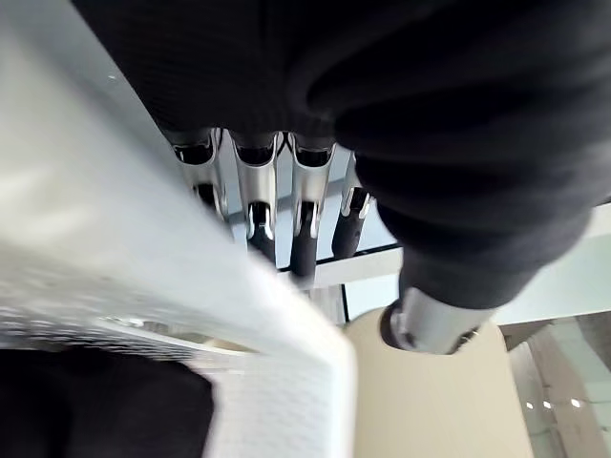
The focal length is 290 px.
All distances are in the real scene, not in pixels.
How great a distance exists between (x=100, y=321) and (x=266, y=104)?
11.6 cm

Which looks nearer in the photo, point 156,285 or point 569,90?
point 569,90

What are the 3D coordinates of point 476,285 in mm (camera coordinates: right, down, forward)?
(44, 12, 77)

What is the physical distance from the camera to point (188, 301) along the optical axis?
127 mm

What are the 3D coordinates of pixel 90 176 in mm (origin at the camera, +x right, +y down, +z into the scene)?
(-87, -24, 113)

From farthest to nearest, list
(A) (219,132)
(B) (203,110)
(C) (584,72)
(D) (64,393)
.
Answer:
(D) (64,393) > (A) (219,132) > (B) (203,110) > (C) (584,72)

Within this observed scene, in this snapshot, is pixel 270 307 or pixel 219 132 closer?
pixel 219 132

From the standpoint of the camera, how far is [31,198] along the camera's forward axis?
93mm

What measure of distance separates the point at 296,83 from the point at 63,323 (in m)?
0.13

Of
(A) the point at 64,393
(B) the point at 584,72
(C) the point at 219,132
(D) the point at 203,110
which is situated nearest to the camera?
(B) the point at 584,72

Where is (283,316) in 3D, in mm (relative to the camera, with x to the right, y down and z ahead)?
(-16, 42, 158)

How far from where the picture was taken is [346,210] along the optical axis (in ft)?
0.48

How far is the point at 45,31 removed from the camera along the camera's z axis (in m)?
0.26

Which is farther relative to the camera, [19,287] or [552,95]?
[19,287]

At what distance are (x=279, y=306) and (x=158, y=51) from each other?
4.87 inches

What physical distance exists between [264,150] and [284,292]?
8.2 centimetres

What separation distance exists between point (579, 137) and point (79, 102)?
0.793 feet

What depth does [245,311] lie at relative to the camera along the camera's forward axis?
14.5 cm

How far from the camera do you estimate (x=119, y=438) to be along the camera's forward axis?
0.580 feet

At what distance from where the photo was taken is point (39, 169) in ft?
0.33

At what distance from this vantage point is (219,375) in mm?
169

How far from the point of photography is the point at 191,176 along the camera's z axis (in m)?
0.12

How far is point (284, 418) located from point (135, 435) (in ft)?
0.33
